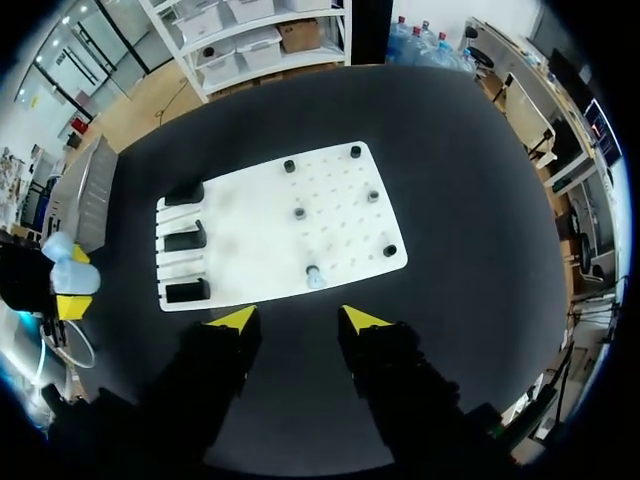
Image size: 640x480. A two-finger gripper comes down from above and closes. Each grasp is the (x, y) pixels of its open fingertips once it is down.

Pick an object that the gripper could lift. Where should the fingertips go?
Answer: [[191, 225], [192, 260]]

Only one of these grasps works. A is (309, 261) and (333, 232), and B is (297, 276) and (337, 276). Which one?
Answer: B

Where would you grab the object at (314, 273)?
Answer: [[304, 295], [328, 265]]

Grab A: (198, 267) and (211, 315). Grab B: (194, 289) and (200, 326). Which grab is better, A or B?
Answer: A

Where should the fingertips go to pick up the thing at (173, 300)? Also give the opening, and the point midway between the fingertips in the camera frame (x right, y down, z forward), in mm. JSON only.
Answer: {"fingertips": [[191, 273], [196, 310]], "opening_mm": 43, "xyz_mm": [-128, 66, 208]}

